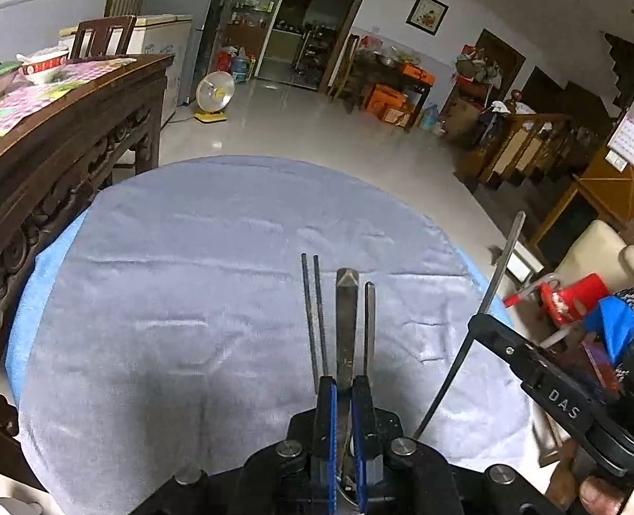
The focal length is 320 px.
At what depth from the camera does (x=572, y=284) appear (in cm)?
146.4

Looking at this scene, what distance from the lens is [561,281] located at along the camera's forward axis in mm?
1550

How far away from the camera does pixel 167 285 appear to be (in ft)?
1.342

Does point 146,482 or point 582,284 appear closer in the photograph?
point 146,482

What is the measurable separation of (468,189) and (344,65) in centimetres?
245.1

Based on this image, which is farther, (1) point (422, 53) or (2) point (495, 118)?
(1) point (422, 53)

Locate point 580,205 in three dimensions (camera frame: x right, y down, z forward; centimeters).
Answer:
(192.9, -47.7, 177.0)

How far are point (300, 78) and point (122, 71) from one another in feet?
14.896

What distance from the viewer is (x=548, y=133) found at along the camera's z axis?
8.404ft

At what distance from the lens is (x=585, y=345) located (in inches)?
37.59

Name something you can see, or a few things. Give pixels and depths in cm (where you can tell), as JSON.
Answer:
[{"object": "dark carved wooden table", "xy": [51, 164]}, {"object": "flat metal utensil handle", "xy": [347, 321]}, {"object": "grey cloth", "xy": [181, 284], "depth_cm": 41.7}]

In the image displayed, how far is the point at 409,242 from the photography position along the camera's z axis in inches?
26.28

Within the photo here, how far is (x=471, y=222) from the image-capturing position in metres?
2.432

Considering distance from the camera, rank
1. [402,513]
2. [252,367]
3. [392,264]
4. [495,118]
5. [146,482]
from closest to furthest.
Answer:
[402,513] → [146,482] → [252,367] → [392,264] → [495,118]

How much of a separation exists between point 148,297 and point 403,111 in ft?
14.145

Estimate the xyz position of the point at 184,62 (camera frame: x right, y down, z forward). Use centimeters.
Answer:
(-109.4, -164.4, 213.5)

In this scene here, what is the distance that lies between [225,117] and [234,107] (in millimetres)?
421

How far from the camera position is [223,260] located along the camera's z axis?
475 millimetres
